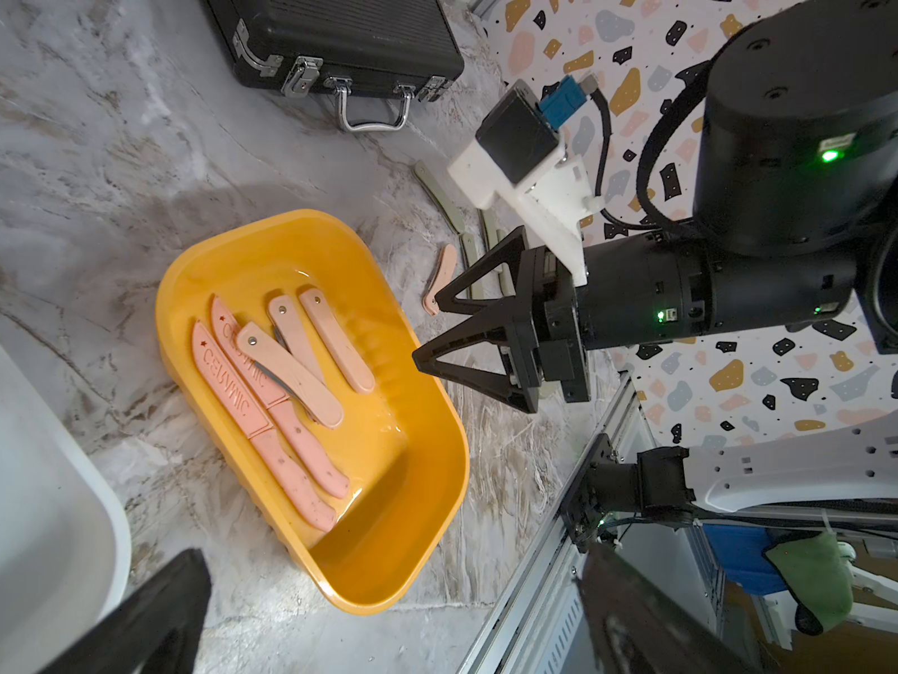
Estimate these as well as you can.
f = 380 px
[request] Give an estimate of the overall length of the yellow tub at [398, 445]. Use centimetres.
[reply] 24.1 centimetres
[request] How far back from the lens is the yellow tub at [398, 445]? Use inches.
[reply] 13.8 inches
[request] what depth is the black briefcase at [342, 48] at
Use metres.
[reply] 0.333 metres
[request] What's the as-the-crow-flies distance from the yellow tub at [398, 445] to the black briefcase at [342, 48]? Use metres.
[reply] 0.337 metres
